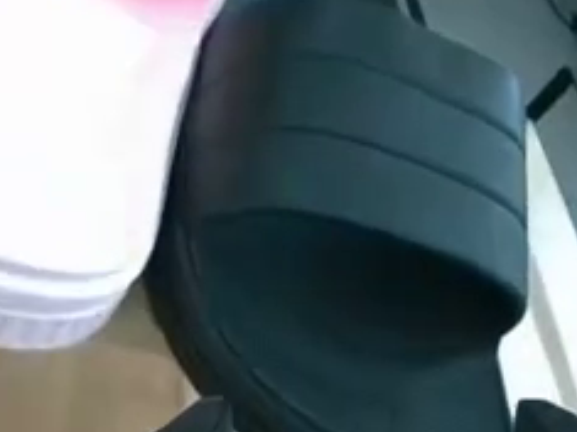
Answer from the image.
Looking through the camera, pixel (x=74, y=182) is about 7.2 inches away.
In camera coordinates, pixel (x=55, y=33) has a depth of 8.8 inches.
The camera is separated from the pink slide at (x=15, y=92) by 7.8 inches.
